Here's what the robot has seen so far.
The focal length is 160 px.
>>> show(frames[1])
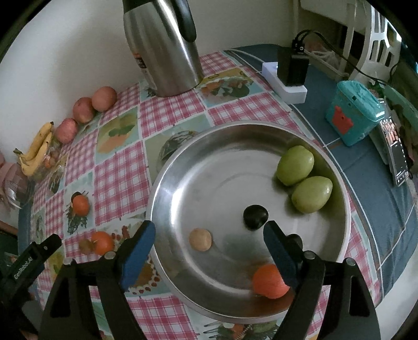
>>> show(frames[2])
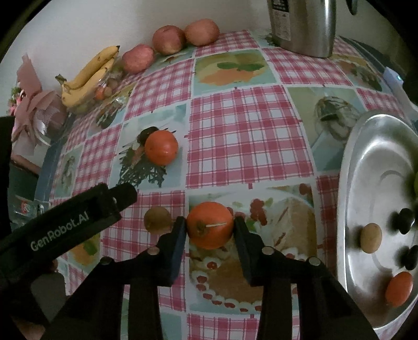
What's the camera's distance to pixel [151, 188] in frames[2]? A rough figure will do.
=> 7 in
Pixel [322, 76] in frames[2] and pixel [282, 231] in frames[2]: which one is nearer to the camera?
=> Pixel [282, 231] in frames[2]
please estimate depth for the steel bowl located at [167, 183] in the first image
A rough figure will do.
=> 7 in
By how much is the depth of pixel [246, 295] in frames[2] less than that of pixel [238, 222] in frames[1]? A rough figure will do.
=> 3 in
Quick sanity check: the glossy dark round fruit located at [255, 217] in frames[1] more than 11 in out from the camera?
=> No
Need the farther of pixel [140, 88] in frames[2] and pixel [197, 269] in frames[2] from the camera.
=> Pixel [140, 88] in frames[2]
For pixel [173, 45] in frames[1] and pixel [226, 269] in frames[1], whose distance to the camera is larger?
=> Pixel [173, 45] in frames[1]
